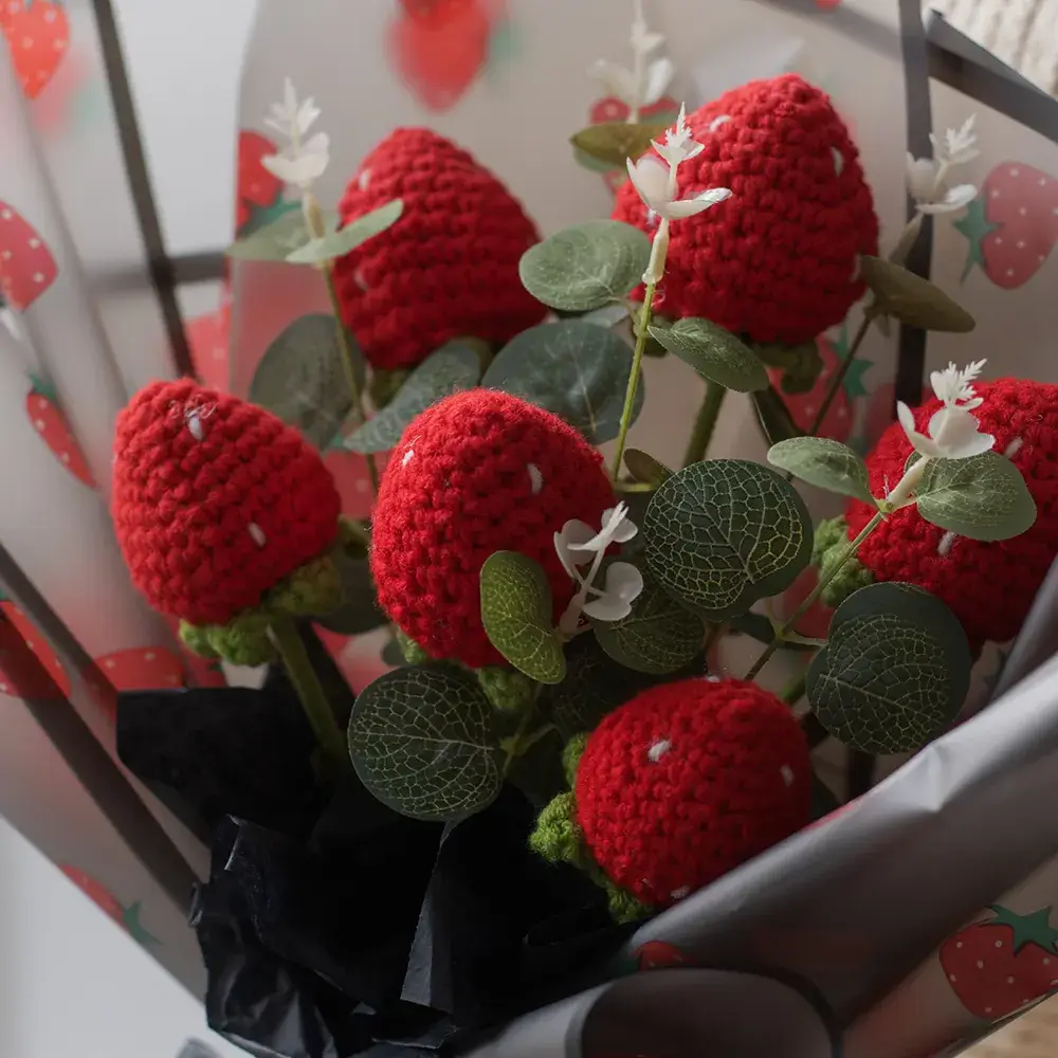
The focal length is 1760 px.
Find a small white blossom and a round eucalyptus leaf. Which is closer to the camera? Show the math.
Small white blossom: at (297, 148), depth ~ 40.0 cm
Round eucalyptus leaf: at (890, 670), depth ~ 33.5 cm
Comparison: 33.5 < 40.0
Answer: round eucalyptus leaf
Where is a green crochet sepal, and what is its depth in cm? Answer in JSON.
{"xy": [573, 846], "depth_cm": 33.9}
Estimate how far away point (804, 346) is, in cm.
37.9
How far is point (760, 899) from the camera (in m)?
0.317
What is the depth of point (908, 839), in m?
0.305
